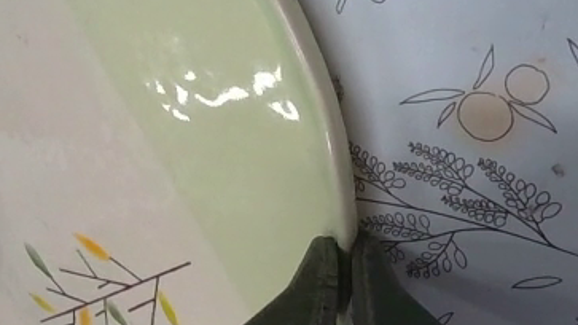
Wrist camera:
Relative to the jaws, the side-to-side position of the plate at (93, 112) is 7.1 centimetres to the left.
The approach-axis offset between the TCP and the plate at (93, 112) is 4.2 centimetres.
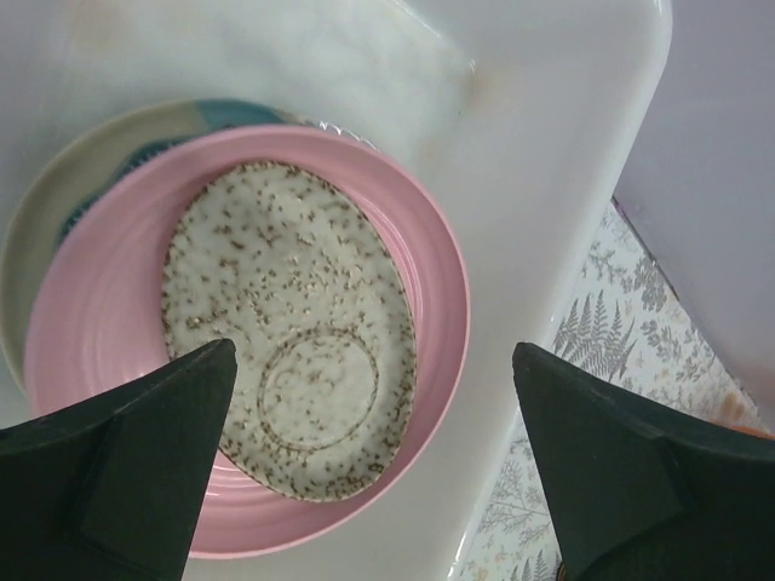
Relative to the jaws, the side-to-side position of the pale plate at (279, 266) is 4.4 centimetres to the left.
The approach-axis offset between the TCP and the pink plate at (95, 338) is 2.0 centimetres.
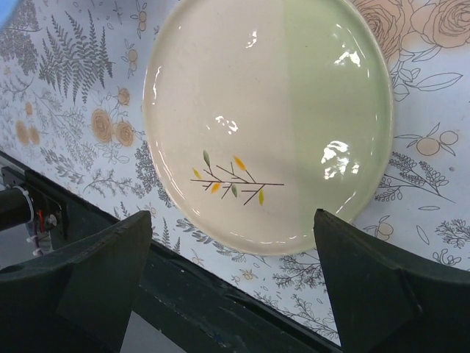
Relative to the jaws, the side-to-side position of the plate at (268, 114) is 2.6 centimetres to the right.
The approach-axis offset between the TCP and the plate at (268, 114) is 9.5 centimetres.
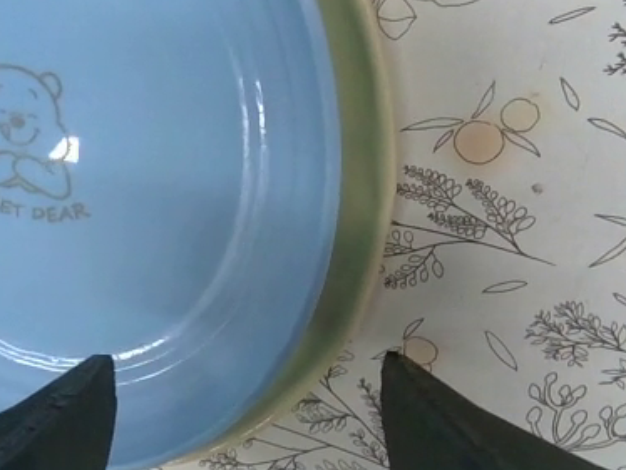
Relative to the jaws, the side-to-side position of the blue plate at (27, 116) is 6.1 centimetres to the left.
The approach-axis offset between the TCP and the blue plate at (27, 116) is 7.0 centimetres.
